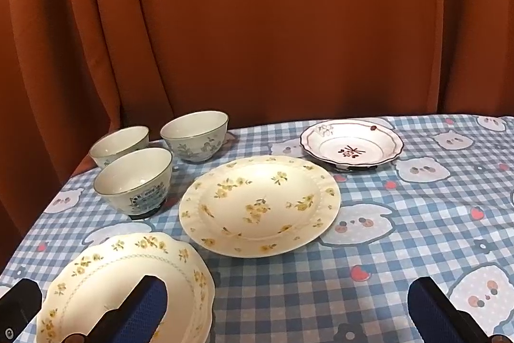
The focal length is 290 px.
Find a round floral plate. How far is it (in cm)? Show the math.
Pixel: (266, 205)
Opposite edges: (180, 219), (339, 193)
Size in pixels = √((339 − 180)² + (219 − 193)²) = 161 px
Actual size ≈ 19.9 cm
Distance from the camera = focal length × actual size / size in pixels = 290 × 19.9 / 161 = 35.8 cm
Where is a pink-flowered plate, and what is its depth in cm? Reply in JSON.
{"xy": [348, 143], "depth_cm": 53.0}
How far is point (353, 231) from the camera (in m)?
0.36
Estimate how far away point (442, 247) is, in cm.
32.0
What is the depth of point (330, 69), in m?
0.56
